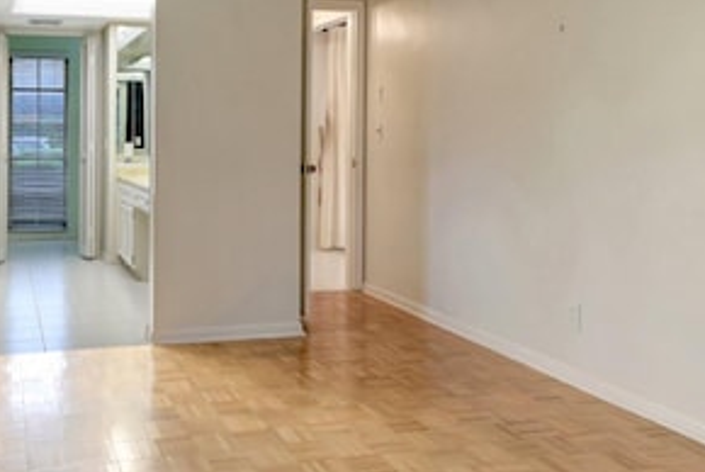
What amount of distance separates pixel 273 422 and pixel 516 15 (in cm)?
244

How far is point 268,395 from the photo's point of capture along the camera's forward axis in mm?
3891

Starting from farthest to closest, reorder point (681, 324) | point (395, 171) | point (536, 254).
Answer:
point (395, 171) > point (536, 254) > point (681, 324)

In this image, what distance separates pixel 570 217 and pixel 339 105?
13.9 feet

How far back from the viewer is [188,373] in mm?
4182

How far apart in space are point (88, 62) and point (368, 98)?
126 inches

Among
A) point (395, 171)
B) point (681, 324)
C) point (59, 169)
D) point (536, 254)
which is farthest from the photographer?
point (59, 169)

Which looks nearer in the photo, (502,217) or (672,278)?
(672,278)

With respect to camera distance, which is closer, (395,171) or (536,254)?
(536,254)

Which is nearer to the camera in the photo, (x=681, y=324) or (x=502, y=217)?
(x=681, y=324)

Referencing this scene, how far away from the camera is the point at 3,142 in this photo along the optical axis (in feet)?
24.7

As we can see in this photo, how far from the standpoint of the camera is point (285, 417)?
142 inches

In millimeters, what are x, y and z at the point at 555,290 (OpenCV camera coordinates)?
(974, 252, 4328)

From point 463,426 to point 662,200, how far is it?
1.24m

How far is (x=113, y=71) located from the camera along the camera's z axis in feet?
24.3

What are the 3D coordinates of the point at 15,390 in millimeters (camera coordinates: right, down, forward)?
(-1543, 704, 3826)

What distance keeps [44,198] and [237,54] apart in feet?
17.4

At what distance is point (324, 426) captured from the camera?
352 cm

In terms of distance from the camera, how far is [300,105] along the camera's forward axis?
4.94 meters

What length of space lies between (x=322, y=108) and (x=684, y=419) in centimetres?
557

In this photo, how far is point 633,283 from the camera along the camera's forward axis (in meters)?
3.85

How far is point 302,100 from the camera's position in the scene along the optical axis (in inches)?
197

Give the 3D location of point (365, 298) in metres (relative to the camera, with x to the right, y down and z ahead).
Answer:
(0.08, 0.43, 6.18)
